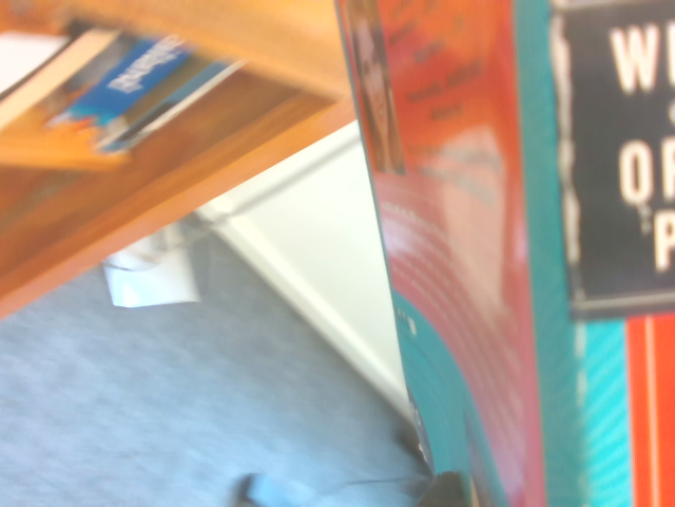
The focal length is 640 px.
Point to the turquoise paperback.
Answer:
[463, 265]

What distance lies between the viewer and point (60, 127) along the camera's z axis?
49.5 centimetres

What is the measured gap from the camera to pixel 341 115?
0.440 meters

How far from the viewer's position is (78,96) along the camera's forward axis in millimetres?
464

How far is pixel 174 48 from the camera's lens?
0.449 m

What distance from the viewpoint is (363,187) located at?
1.695 m

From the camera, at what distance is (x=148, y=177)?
537mm
